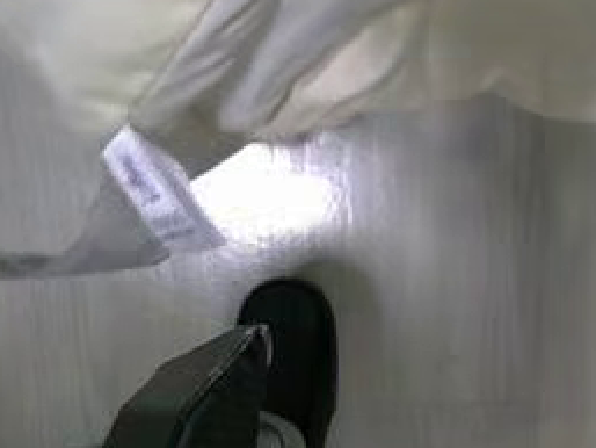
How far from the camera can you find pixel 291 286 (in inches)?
24.47

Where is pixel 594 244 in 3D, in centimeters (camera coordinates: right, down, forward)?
(20.4, 1.5, 62.8)

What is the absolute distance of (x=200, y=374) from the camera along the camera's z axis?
10.1 centimetres

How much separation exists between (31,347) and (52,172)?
0.382ft

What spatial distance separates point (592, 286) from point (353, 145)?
19.1cm

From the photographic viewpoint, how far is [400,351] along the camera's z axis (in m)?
0.65

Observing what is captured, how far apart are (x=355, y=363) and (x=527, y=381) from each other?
12.1 centimetres

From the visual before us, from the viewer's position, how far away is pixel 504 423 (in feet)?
2.13

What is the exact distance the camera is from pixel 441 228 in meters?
0.64

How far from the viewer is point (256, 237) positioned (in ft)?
2.13

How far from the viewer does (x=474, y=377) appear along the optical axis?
0.65 m

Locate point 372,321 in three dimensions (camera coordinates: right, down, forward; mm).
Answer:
(52, 67, 651)

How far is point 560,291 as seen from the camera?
634mm
